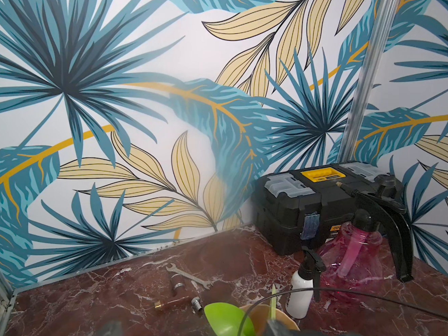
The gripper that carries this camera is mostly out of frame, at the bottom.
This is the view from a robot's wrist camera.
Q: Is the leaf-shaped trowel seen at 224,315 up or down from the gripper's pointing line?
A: down
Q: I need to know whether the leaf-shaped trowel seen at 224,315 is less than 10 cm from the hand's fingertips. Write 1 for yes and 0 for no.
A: 0
